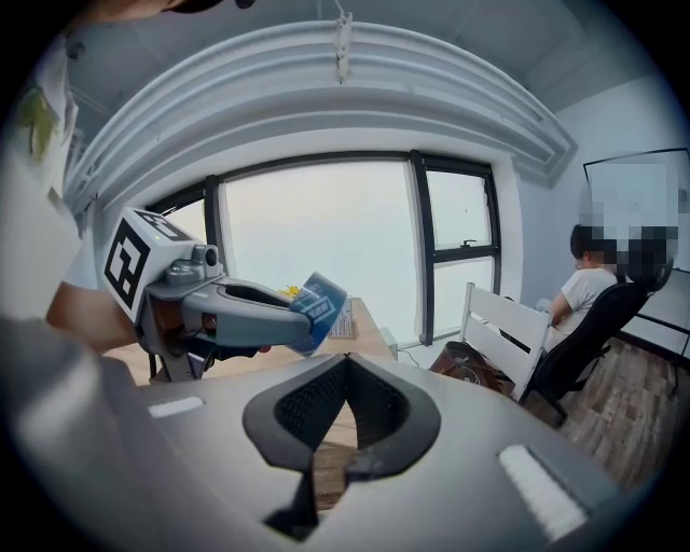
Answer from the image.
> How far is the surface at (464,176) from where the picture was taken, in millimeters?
Maybe 1214 millimeters.
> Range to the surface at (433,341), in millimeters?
Close to 1359 millimeters.
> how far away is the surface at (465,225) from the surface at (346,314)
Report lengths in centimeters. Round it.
It comes to 147 centimeters.
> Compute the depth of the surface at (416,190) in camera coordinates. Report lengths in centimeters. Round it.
About 116 centimeters.
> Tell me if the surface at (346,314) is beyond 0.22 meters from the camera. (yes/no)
Yes
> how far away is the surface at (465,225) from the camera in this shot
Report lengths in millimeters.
Maybe 1298 millimeters.
